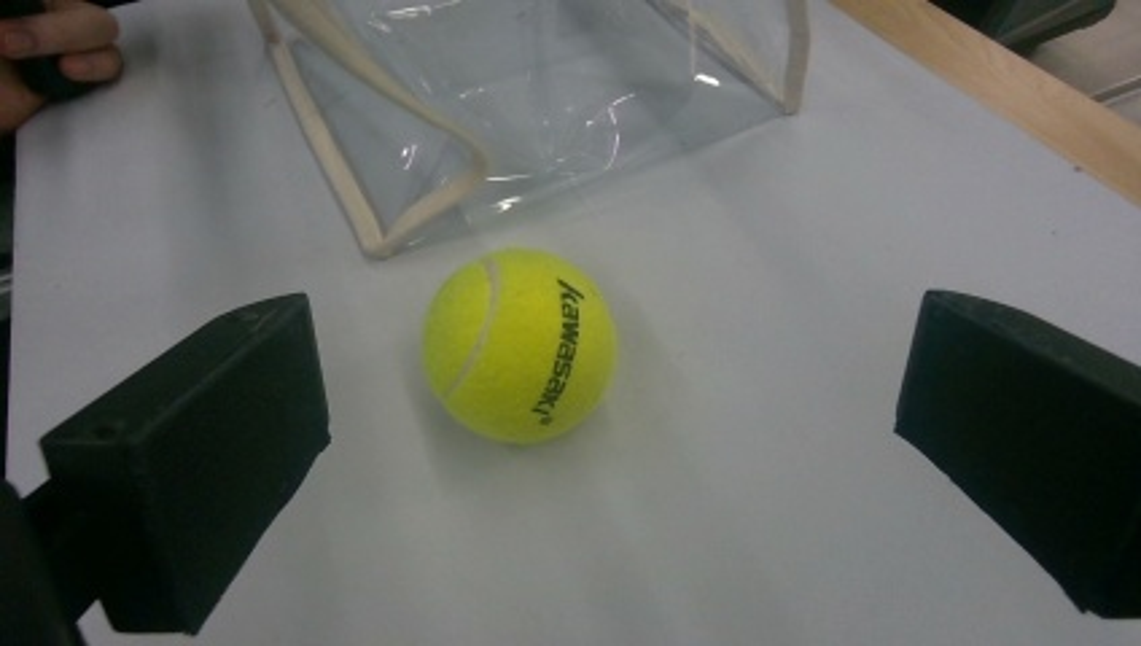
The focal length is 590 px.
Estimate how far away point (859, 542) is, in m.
0.198
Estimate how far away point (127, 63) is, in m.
0.364
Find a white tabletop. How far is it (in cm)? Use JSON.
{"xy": [754, 536], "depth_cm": 19.9}
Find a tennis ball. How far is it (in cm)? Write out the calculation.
Location: (520, 345)
Edges: (519, 248), (519, 442)
Apparent span = 442 - 248 = 194 px
Physical span ≈ 6.3 cm
Depth = focal length · physical span / apparent span = 590 · 6.3 / 194 = 19.2 cm
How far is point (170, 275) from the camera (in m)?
0.266
